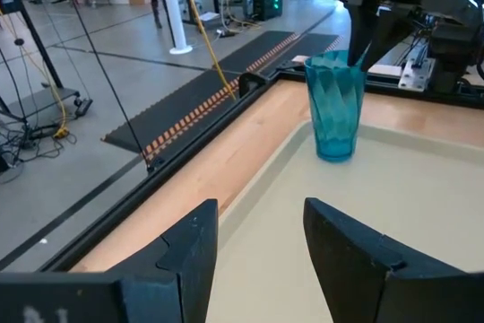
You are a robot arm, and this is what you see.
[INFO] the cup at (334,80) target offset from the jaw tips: 0.124 m right, then 0.029 m up, then 0.309 m forward
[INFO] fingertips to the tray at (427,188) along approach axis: 0.284 m
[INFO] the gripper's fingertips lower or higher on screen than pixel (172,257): higher
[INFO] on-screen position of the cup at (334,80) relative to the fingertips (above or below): above
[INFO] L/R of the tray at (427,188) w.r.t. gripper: right
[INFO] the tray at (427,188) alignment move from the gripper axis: 0.269 m right, then 0.120 m down
